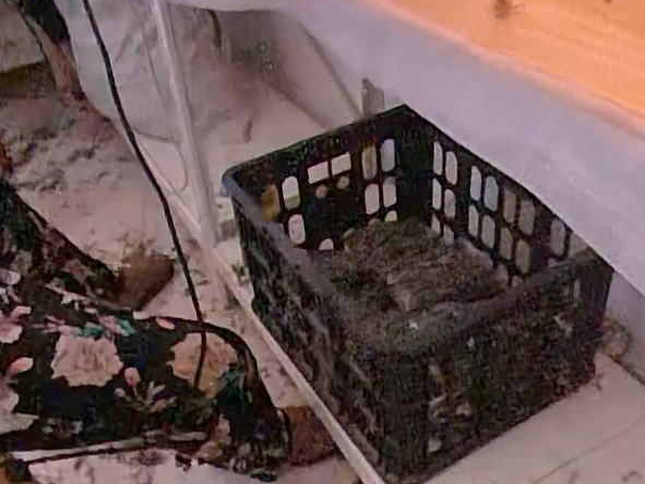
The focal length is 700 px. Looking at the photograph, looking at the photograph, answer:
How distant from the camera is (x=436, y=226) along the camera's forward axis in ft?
3.987

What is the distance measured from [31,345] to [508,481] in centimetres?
57.1

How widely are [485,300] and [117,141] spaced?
1.107 metres

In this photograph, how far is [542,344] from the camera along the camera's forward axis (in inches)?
37.28

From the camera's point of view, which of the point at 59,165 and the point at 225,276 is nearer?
the point at 225,276

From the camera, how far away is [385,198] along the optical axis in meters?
1.221

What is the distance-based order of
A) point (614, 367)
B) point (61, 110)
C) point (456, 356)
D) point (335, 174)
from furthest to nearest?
1. point (61, 110)
2. point (335, 174)
3. point (614, 367)
4. point (456, 356)

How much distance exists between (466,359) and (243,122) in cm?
77.6

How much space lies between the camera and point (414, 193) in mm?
1205

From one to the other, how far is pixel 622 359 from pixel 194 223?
2.720ft

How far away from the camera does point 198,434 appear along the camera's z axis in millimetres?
698

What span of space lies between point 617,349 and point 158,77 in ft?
3.031

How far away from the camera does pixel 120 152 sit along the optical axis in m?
1.757

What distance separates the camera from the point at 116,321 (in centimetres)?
69.1

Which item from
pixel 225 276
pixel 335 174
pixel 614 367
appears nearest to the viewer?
pixel 614 367

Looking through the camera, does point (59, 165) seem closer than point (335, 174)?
No

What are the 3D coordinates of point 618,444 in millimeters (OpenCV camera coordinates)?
(379, 258, 891)

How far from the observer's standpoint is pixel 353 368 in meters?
0.942

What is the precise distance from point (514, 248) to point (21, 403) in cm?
70.7

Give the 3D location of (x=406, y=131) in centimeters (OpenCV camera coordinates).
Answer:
(13.0, -17.1, 108.1)

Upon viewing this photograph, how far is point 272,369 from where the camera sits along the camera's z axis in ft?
4.056

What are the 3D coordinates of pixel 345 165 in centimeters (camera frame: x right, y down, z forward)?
(3.7, -12.4, 113.1)
